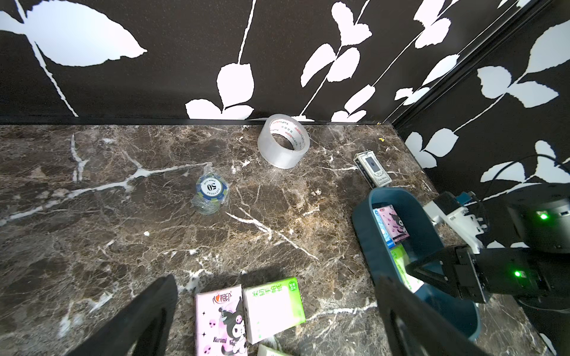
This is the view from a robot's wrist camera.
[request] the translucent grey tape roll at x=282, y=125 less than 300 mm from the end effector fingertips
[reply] no
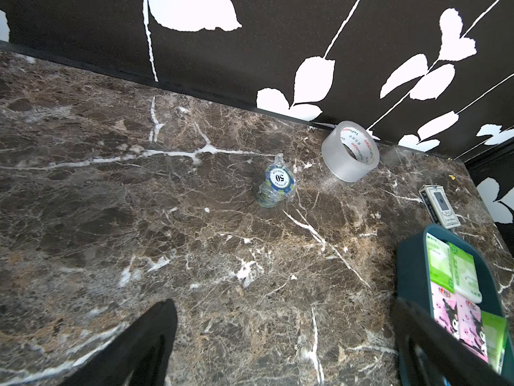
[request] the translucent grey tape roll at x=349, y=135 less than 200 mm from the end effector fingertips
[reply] no
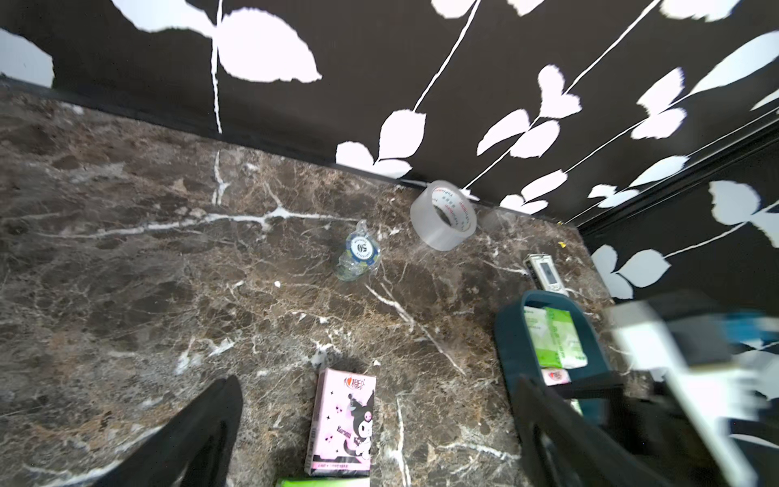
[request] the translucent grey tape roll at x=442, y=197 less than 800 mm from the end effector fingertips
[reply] yes
